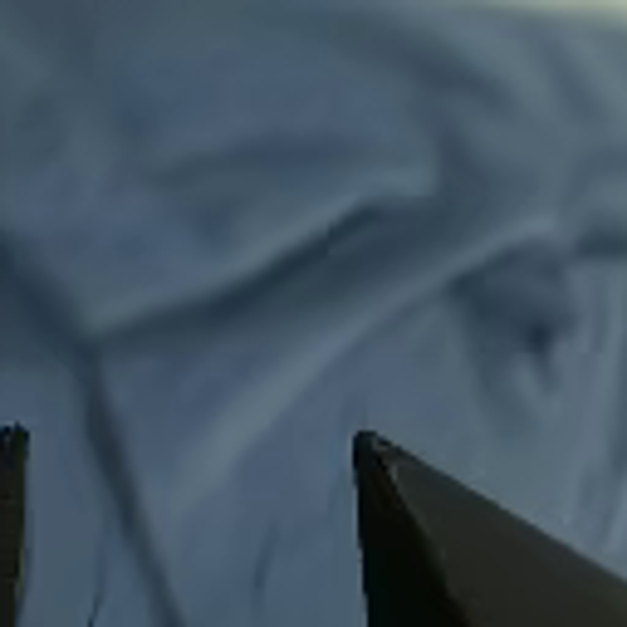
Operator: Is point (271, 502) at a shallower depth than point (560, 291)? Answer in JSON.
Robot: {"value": true}
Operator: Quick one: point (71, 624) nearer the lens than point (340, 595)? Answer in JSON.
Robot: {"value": true}
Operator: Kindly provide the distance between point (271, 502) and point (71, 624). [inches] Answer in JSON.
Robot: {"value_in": 2.8}
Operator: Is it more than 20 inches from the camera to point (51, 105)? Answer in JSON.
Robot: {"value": false}
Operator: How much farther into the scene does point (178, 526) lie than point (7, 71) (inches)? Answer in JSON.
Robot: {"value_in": 2.4}
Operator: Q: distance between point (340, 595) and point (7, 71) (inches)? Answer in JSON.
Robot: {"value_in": 7.9}
